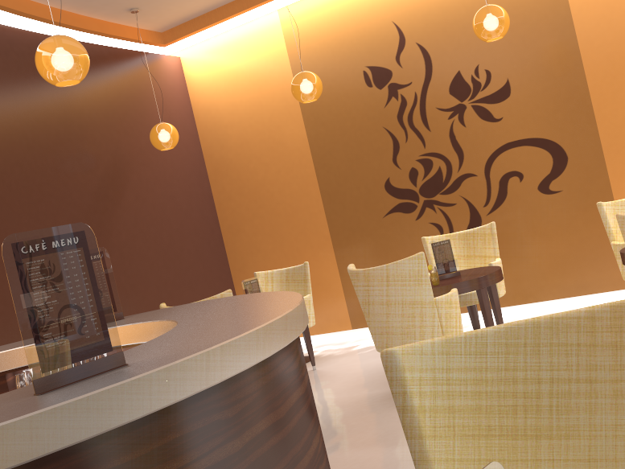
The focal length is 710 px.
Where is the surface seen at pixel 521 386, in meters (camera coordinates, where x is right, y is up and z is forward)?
(0.55, -0.40, 1.87)

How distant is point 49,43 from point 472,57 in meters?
4.38

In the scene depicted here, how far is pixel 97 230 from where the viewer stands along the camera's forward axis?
23.7 ft

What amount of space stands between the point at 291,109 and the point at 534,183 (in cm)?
292

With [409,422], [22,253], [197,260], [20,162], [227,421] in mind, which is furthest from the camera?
[197,260]

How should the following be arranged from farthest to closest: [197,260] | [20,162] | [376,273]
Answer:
[197,260] > [20,162] > [376,273]

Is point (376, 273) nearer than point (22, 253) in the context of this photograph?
No

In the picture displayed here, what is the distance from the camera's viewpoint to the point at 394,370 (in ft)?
5.78

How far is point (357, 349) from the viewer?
747 centimetres

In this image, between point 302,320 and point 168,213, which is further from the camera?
point 168,213

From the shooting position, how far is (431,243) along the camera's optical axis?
594 centimetres

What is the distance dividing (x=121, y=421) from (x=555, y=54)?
6106mm

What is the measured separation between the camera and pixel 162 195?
8.21 m

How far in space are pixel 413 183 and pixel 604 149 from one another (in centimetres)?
197

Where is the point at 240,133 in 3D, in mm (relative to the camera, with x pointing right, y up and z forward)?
(-872, 1225, 8659)

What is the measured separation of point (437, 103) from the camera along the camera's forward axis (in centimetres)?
736

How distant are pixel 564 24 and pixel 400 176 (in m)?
2.24

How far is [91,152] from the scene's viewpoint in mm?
7370

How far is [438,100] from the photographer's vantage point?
735 cm

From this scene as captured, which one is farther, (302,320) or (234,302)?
(234,302)

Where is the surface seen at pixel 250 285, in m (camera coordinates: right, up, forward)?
(-0.59, -0.49, 6.87)

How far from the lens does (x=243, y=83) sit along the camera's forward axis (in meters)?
8.55

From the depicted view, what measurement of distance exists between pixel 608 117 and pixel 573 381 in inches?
211
